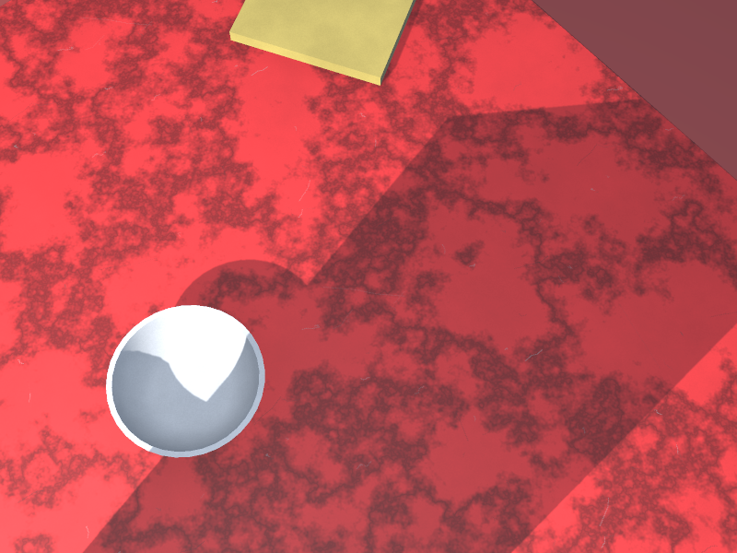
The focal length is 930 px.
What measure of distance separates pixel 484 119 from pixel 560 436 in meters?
0.21

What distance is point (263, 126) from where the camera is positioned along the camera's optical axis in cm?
58.8

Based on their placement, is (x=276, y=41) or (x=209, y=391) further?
(x=276, y=41)

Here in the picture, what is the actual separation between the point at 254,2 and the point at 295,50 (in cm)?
4.7

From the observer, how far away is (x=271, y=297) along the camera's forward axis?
0.54m

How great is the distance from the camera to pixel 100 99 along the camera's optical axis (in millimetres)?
595

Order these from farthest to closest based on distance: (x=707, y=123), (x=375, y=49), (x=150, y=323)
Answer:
(x=707, y=123) → (x=375, y=49) → (x=150, y=323)

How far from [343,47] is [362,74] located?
0.075ft

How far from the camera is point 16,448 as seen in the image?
506 mm

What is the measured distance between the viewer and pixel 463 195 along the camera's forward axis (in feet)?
1.87

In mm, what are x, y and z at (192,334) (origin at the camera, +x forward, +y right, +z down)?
(522, -99, 32)

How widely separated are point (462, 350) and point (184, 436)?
162 millimetres

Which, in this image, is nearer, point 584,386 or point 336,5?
point 584,386

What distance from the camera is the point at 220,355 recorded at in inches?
20.57

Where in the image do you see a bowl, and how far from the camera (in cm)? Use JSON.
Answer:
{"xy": [185, 381], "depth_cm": 51.8}

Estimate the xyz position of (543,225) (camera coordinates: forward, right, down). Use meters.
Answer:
(0.563, 0.105, -0.031)

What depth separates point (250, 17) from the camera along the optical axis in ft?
2.00

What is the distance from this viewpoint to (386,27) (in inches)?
23.96
